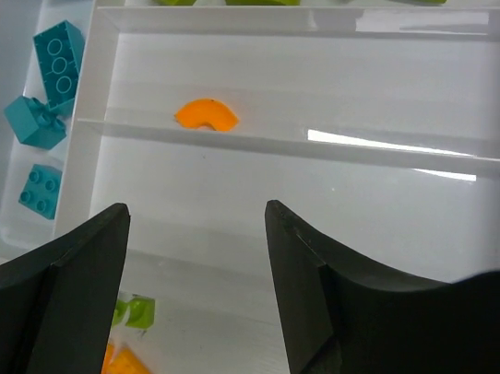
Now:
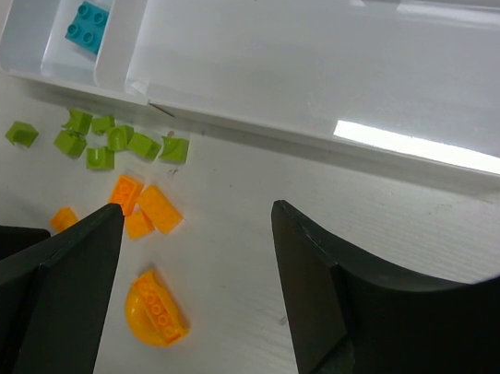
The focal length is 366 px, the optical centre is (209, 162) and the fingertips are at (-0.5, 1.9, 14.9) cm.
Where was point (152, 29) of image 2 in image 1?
[107, 186]
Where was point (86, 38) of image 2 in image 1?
[39, 206]
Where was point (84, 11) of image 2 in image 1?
[35, 177]
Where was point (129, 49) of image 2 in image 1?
[85, 210]
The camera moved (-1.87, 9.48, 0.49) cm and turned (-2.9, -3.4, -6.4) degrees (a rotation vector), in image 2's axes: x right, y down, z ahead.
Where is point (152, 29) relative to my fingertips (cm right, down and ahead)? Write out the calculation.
Same point in image 1: (107, 186)
Lens distortion: small
With the camera's turn undone = (107, 186) rotated by (2.9, 3.4, 6.4) degrees = (129, 157)
Shift in y = 157 - 29 = 128 px
Pixels from centre = 157 - 162 = -5 px
Depth = (focal length * move down - pixels from centre * move ahead) / shift = (366 * 9.48 - (-5) * 0.49) / 128 = (3469.68 - (-2.45)) / 128 = 3472.13 / 128 = 27.1 cm
Right of the camera ~ -4.2 cm
Down from the camera ~ -10.0 cm
From the fingertips = (right, down, depth) - fingertips = (-4.2, -10.0, 27.1) - (-0.5, 1.9, 14.9) = (-3.7, -11.9, 12.2) cm
Is that point where the fingertips would close? no
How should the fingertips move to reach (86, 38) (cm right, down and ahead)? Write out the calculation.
Same point in image 1: (39, 206)
Lens distortion: small
With the camera's turn undone = (39, 206) rotated by (2.9, 3.4, 6.4) degrees = (63, 169)
Shift in y = 169 - 38 = 131 px
Pixels from centre = 169 - 162 = 7 px
Depth = (focal length * move down - pixels from centre * move ahead) / shift = (366 * 9.48 - 7 * 0.49) / 131 = (3469.68 - 3.43) / 131 = 3466.25 / 131 = 26.5 cm
Right of the camera ~ -9.0 cm
Down from the camera ~ -9.1 cm
From the fingertips = (right, down, depth) - fingertips = (-9.0, -9.1, 26.5) - (-0.5, 1.9, 14.9) = (-8.5, -11.0, 11.6) cm
Is that point where the fingertips would close? no
